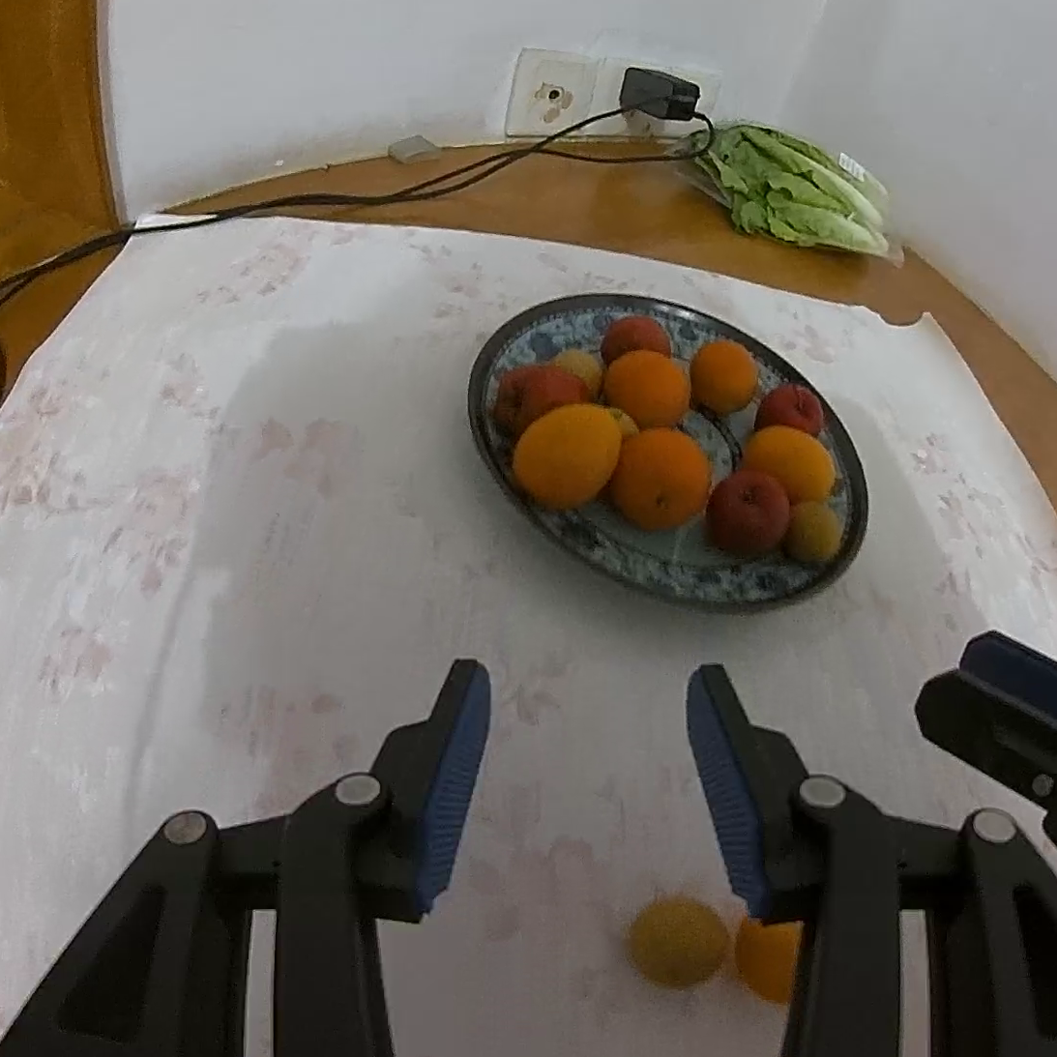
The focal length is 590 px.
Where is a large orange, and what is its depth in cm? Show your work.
Position in the image: (568, 455)
Endpoints: (540, 506), (591, 403)
Size in pixels = sqrt((591 - 540)**2 + (506 - 403)**2) = 115 px
True size ~ 3.8 cm
Depth = focal length * true size / size in pixels = 590 * 3.8 / 115 = 19.5 cm
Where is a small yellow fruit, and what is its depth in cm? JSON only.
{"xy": [679, 941], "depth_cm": 12.3}
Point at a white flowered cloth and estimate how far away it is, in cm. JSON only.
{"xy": [222, 543], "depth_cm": 17.5}
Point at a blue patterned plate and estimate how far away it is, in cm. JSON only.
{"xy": [658, 576], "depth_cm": 19.8}
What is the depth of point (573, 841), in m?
0.152
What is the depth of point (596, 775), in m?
0.165
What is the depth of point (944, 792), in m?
0.184
